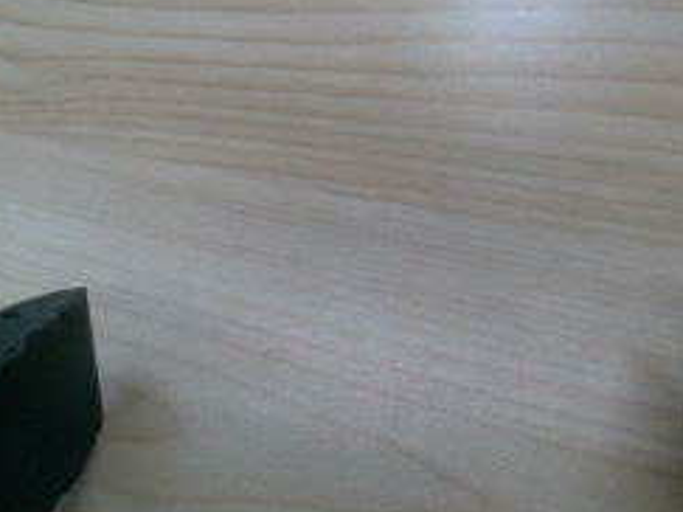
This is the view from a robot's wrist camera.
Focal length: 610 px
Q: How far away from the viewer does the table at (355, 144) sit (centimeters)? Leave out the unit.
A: 12.2
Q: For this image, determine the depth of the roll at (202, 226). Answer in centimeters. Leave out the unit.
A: Can't see any roll.
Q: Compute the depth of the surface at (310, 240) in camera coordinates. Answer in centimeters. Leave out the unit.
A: 11.2
